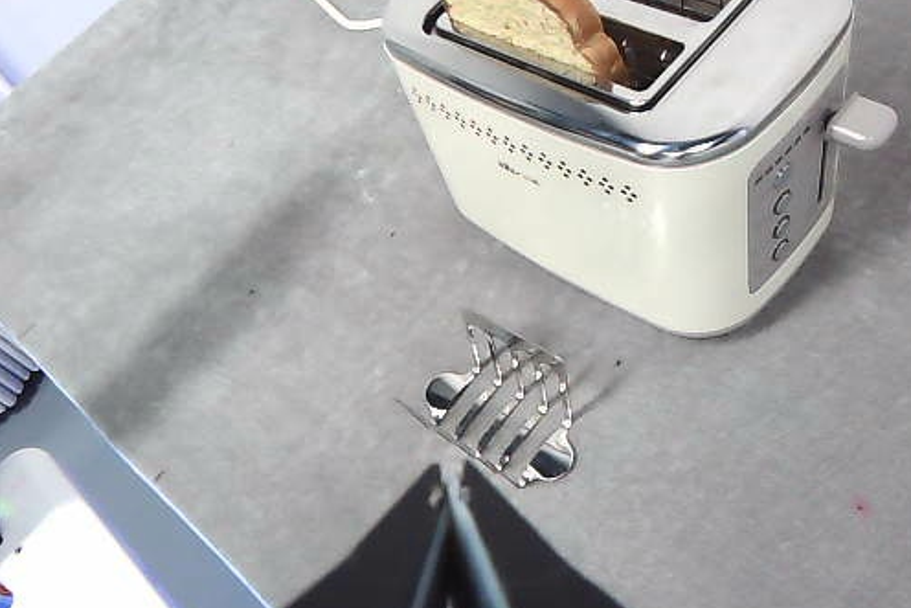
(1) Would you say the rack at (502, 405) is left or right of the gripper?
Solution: right
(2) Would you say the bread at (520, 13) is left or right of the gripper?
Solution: right
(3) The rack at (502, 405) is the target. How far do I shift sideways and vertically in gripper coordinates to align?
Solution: right 3.3 cm, down 17.1 cm
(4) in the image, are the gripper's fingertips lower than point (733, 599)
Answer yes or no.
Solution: no
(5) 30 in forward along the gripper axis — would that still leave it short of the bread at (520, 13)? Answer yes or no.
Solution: no
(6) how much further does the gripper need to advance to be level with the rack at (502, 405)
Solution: about 37.7 cm
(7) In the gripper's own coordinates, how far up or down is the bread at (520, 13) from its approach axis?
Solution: up 6.7 cm
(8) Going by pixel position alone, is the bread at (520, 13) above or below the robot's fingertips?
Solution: above
